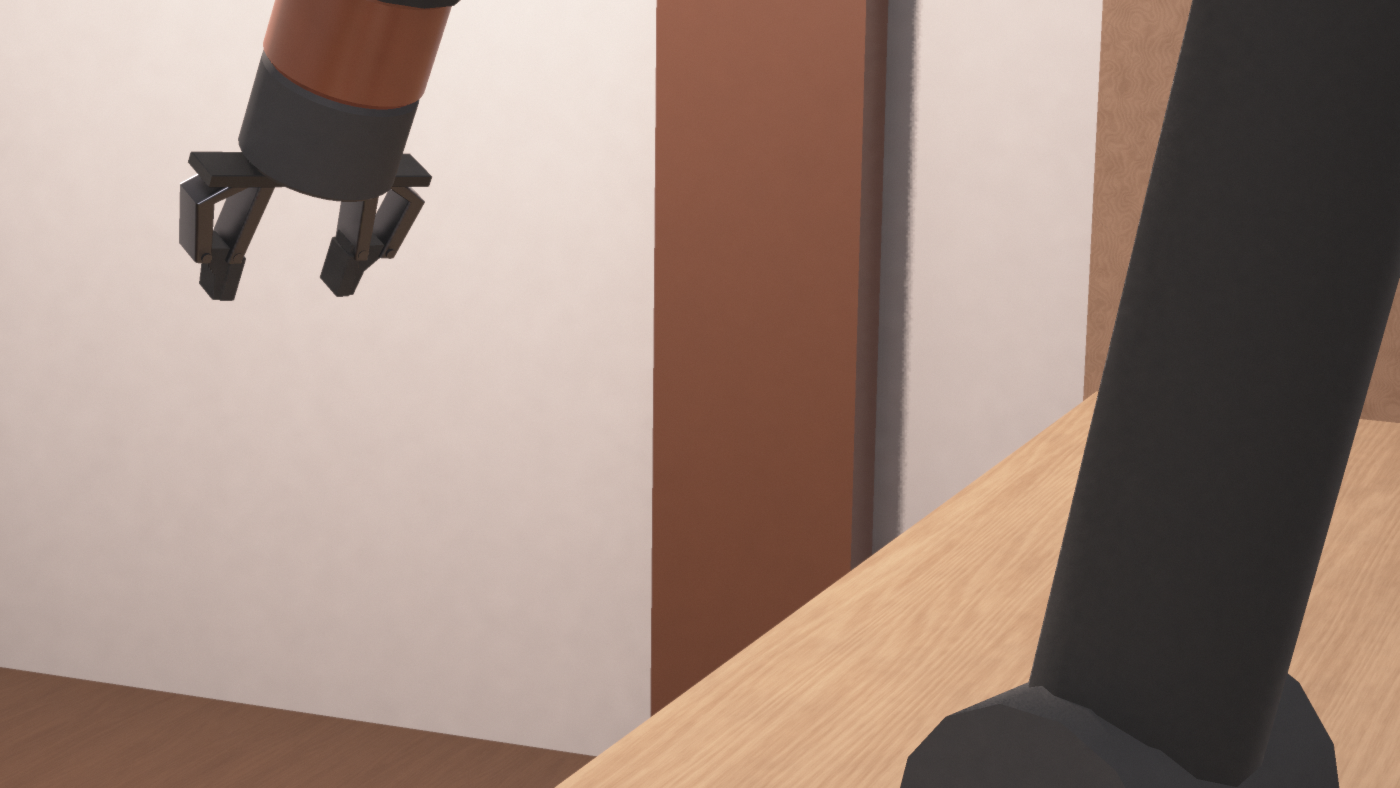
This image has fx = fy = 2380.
(1) What's the depth to the spot at pixel (1321,254)?
Solution: Depth: 2.2 feet.
(2) Quick one: the spot at pixel (1122,124) or the spot at pixel (524,416), which is farther out from the camera?
Solution: The spot at pixel (524,416) sits farther back.
(3) does the spot at pixel (1134,21) exceed 3 feet in distance from the camera
Yes or no?
Solution: yes
